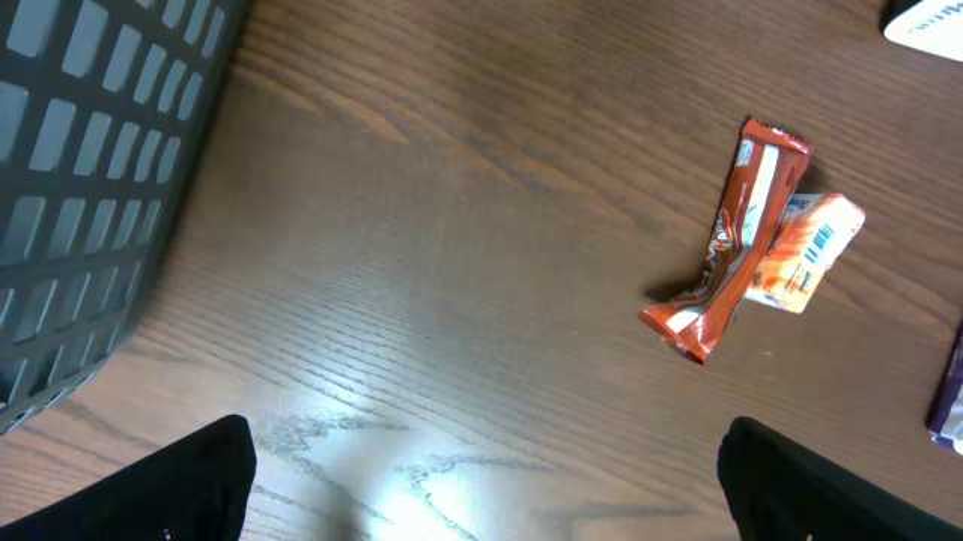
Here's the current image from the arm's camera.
the packet at column 823, row 218 L/R: right
the red-orange candy bar at column 686, row 320 L/R: right
the red-orange candy bar at column 686, row 320 z-depth: 313 mm
the packet at column 823, row 218 distance along gripper axis: 210 mm
